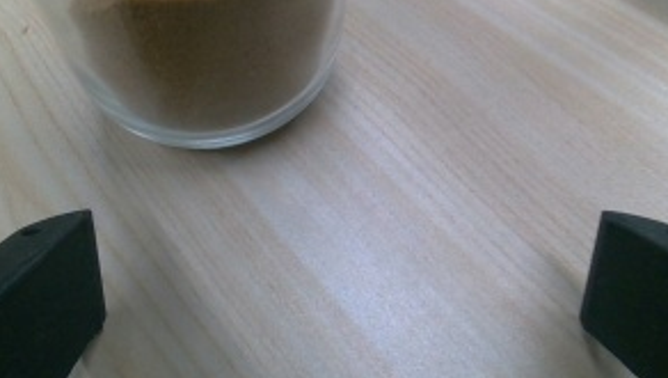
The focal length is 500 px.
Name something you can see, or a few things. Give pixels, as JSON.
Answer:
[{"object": "brown-powder jar", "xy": [207, 26]}]

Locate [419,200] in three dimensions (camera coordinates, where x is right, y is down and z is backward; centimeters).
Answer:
(2.0, 0.3, -12.1)

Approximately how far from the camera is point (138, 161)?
0.394ft

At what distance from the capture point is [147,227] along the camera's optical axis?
112 mm

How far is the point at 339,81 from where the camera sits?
136 mm

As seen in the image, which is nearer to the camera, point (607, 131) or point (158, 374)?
point (158, 374)

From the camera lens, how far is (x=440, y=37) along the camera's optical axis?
0.146m

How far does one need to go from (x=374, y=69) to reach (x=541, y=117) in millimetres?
46

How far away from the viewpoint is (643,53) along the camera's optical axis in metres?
0.150

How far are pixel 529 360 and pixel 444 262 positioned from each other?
0.085 feet

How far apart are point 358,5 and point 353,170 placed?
5.7cm

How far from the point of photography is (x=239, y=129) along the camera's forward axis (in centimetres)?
11.7

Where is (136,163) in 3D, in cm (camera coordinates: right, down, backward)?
(-4.9, -0.6, -11.9)

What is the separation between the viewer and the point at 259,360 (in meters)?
0.100

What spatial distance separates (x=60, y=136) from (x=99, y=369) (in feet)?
0.198

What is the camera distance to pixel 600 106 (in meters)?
0.139
